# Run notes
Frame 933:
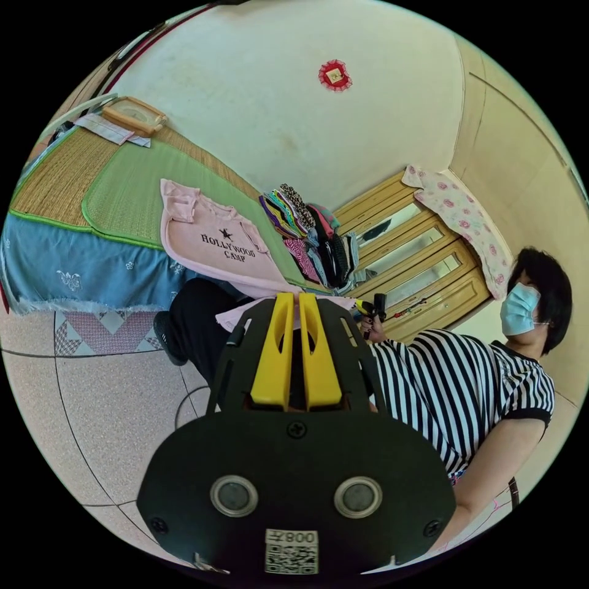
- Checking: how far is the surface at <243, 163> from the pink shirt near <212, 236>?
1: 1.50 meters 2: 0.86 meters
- 1
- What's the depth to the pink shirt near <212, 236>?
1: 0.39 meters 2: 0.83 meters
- 2
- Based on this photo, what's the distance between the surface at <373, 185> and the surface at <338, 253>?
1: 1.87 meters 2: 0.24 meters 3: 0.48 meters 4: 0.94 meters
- 1
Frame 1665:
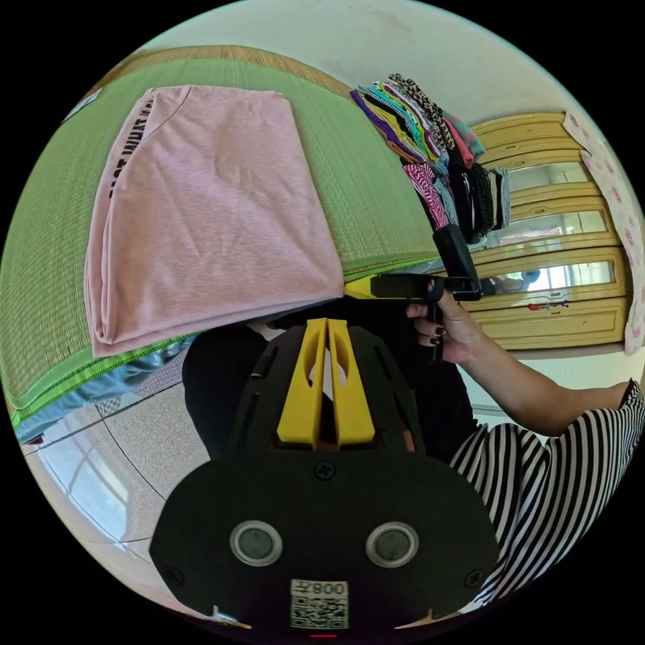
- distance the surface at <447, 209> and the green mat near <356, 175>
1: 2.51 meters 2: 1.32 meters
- 2
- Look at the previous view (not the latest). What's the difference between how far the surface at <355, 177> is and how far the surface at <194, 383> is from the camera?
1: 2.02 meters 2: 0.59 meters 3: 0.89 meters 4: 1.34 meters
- 4
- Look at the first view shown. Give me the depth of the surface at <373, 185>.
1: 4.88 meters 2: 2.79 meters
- 2
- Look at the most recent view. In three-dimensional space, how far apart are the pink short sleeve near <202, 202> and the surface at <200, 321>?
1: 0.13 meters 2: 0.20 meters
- 2
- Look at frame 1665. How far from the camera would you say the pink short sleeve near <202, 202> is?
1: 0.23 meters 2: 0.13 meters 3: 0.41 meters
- 1
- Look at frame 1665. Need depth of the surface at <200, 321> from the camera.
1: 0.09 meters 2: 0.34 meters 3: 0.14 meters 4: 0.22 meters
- 4
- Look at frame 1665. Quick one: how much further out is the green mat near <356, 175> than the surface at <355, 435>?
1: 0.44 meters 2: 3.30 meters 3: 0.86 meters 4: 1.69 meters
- 1
